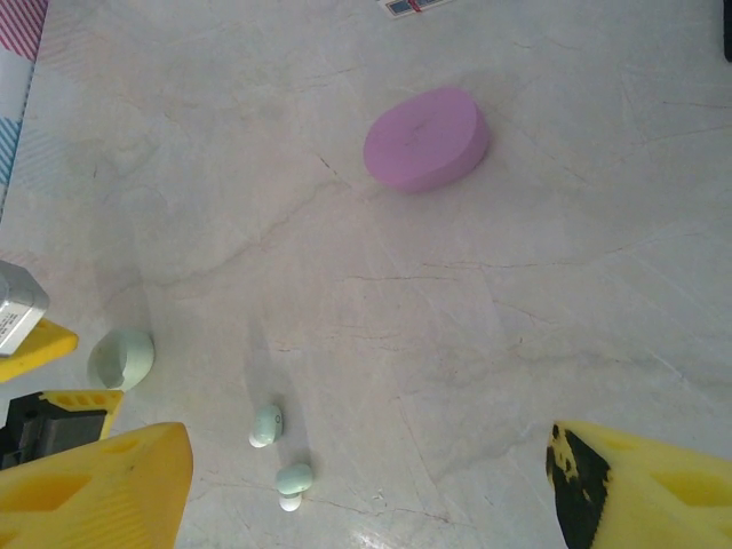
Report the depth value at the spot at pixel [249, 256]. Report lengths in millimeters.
Roughly 297 millimeters from the viewpoint.
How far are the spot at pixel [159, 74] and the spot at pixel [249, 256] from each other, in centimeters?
They're about 21.8 centimeters apart.
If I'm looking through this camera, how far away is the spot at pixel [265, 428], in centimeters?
25.5 centimeters from the camera.
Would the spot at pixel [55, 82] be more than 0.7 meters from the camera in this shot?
No.
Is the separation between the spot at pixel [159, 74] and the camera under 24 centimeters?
No.
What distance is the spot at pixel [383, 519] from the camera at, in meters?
The camera is 0.219 meters from the spot at pixel [383, 519].
